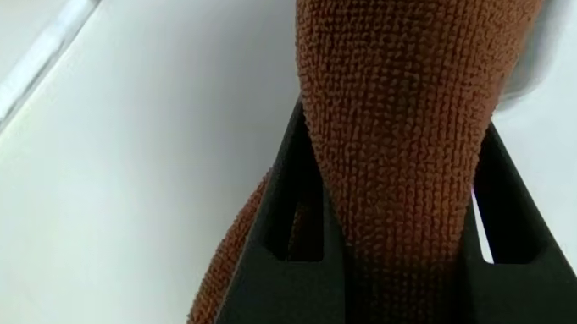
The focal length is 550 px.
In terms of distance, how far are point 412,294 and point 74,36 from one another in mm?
368

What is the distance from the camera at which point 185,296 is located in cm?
33.7

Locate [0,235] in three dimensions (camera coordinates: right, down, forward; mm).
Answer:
(-177, 45, 359)

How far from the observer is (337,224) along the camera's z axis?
0.097m

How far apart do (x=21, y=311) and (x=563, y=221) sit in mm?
323

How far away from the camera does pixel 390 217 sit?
9.1cm

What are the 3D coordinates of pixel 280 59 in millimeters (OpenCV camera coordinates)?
(-5, -71, 376)

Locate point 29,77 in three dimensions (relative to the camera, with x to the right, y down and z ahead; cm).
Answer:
(-17.6, -5.9, 38.7)

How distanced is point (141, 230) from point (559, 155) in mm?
263

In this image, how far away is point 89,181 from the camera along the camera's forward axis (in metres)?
0.365

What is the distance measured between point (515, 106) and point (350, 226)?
0.288 meters

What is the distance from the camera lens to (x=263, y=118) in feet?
1.197

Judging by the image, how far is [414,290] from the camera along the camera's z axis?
0.306 ft

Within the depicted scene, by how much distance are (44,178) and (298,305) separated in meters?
0.326

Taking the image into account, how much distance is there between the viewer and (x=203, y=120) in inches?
14.55

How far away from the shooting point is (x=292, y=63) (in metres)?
0.374

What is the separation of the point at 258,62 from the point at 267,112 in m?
0.038

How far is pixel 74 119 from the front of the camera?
380mm
